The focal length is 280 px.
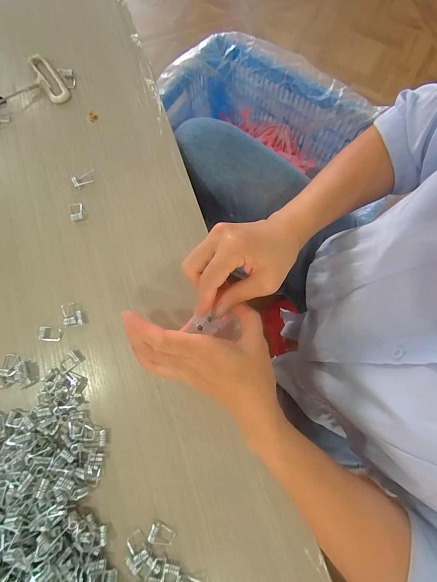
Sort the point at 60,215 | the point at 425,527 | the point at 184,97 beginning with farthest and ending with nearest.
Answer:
the point at 184,97
the point at 60,215
the point at 425,527

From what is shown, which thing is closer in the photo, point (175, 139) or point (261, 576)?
point (261, 576)

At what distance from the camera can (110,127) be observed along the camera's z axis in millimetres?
352

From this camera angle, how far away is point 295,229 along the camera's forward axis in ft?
0.858

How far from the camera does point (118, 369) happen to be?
11.53 inches

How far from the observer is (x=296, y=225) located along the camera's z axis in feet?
0.866

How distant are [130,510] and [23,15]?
630 millimetres

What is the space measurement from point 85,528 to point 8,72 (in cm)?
54.3

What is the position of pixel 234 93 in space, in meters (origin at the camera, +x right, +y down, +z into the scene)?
(0.051, -0.639, 0.900)

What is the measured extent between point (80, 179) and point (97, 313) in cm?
16.5

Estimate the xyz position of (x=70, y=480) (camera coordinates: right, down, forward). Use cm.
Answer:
(-13.6, 17.5, 25.5)

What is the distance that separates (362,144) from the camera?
0.949 feet

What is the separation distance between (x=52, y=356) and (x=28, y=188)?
20.8 cm

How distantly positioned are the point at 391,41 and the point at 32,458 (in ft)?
6.410

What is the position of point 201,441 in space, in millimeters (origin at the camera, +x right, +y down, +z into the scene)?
(-17, 149, 274)

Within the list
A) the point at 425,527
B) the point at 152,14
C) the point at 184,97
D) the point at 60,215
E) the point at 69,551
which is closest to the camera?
the point at 425,527

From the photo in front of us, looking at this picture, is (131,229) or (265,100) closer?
(131,229)

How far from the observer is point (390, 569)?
20.4cm

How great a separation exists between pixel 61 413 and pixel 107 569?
145mm

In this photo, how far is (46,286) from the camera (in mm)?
318

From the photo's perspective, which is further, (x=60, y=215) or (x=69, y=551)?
(x=60, y=215)

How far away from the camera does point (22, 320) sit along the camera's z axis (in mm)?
308

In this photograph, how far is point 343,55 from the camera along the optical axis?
4.104 ft
